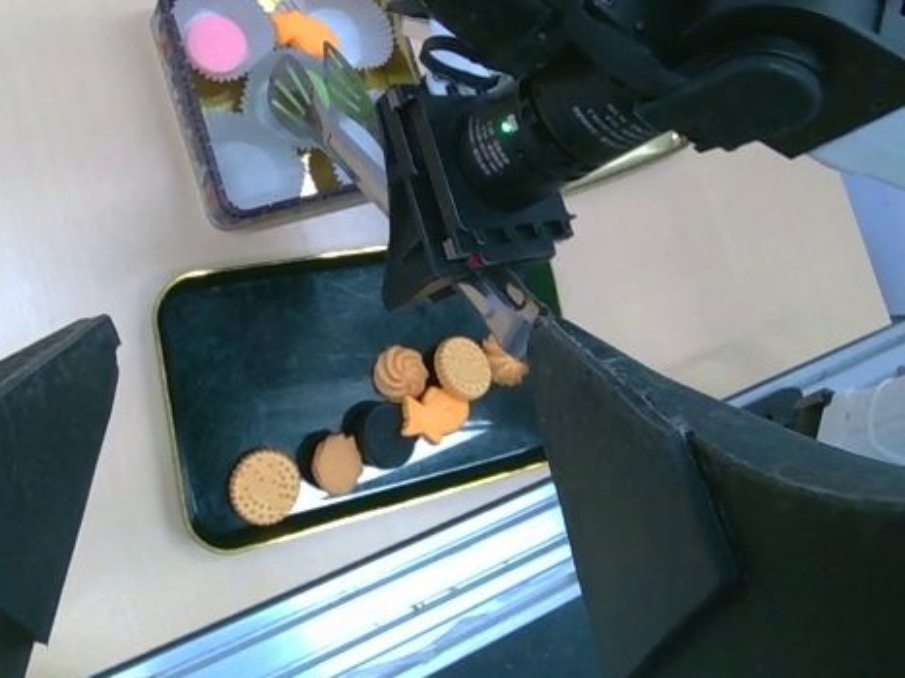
the pink cookie at (216, 43) left or right of hand:
Left.
the black tray at (272, 345) lateral side relative to the gripper:
Left.
fingertips to the orange cookie at (266, 475) along approach axis:
11.8 cm.
the orange cookie at (266, 475) left/right of gripper:
Left.
remaining stroke from the fingertips to the pink cookie at (216, 43):
37.3 cm.
